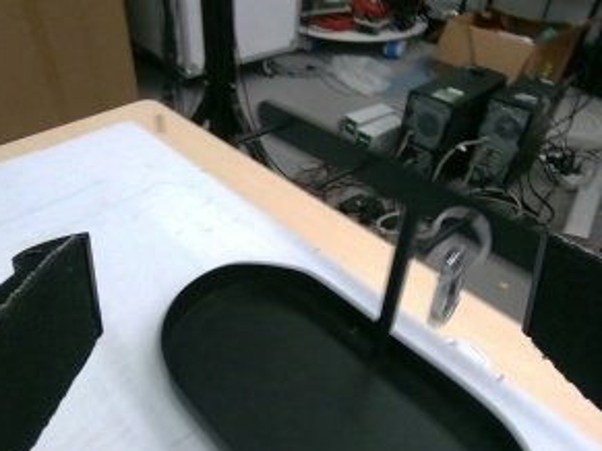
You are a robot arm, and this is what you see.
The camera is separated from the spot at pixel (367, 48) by 299.0 centimetres.
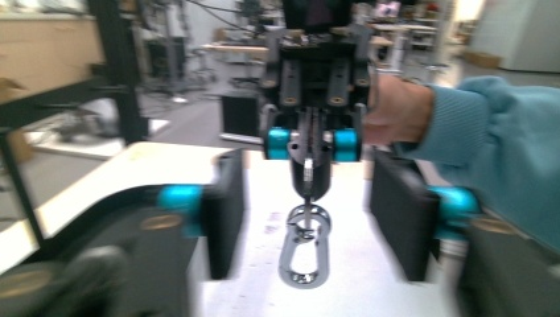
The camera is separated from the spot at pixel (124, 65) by 121.3 centimetres.
